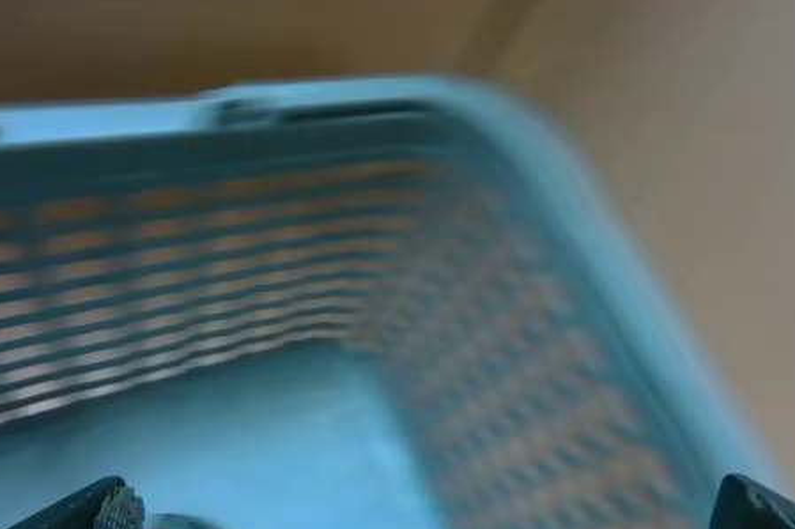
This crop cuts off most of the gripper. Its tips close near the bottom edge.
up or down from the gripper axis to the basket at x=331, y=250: down
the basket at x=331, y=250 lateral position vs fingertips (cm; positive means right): -6.0
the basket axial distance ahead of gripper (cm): 27.6
